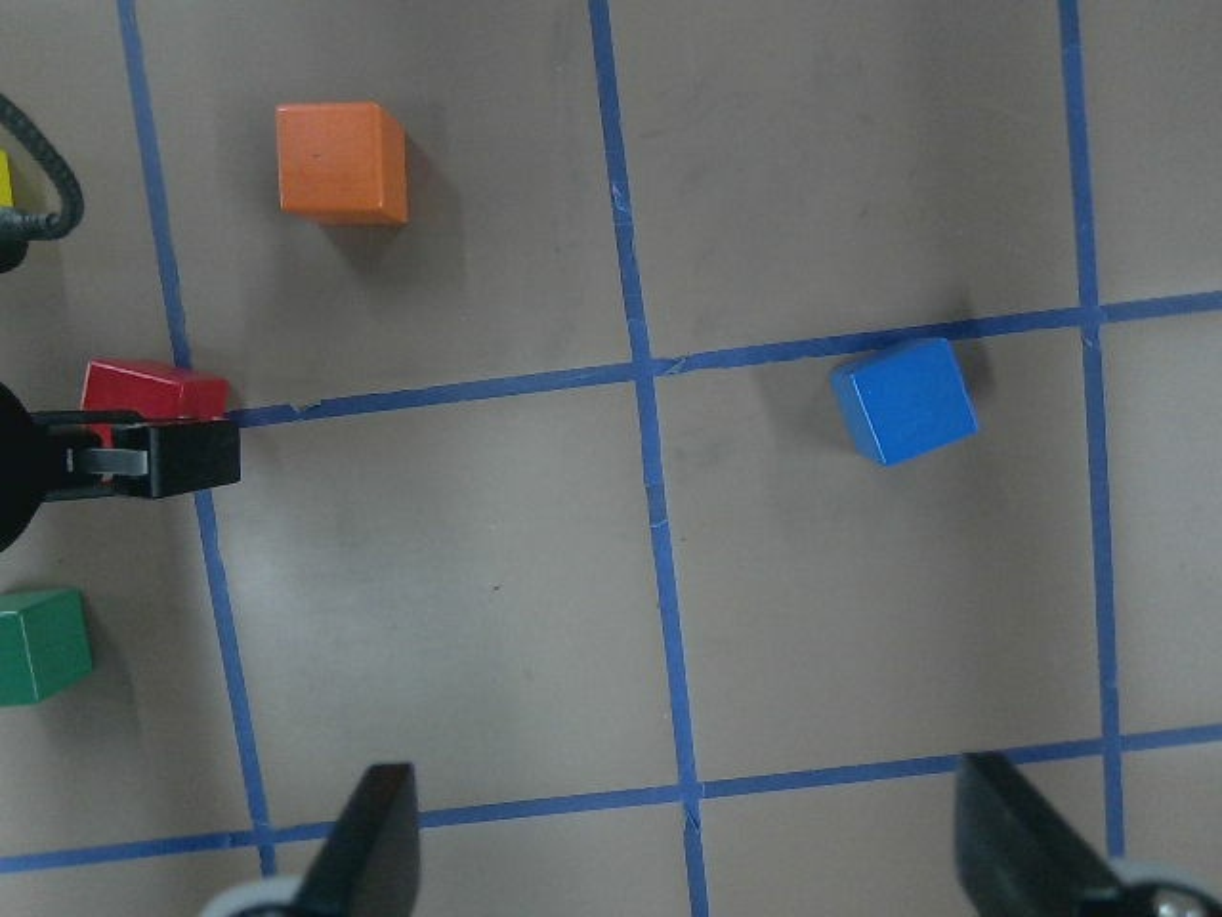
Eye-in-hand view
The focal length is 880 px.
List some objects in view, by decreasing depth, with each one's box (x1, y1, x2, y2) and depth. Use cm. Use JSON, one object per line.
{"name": "green cube", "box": [0, 590, 92, 707], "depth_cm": 46.1}
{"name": "blue cube", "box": [831, 338, 978, 466], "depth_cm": 42.6}
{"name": "orange cube", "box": [277, 101, 409, 225], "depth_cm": 41.9}

